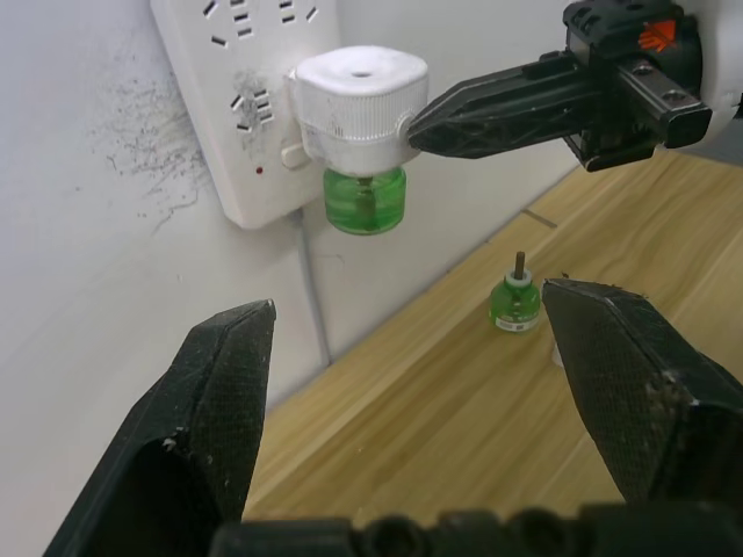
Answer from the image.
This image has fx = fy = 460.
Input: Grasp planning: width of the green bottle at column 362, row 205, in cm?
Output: 4.0 cm
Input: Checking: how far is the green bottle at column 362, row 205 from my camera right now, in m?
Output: 0.225 m
